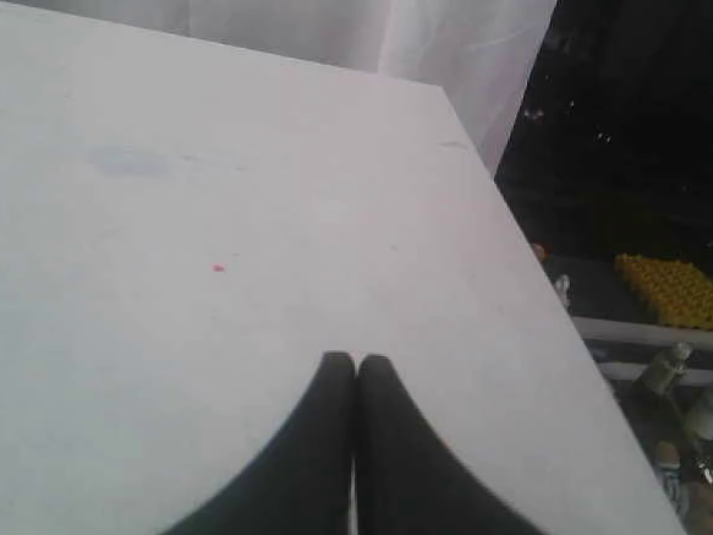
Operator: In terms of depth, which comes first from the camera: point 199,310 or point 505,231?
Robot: point 199,310
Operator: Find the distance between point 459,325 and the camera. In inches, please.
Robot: 16.0
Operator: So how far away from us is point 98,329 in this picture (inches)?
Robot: 13.5
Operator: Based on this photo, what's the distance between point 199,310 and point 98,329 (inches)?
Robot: 2.2
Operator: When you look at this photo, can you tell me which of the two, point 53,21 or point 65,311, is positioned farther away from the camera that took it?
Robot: point 53,21
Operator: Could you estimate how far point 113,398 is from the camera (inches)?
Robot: 12.3
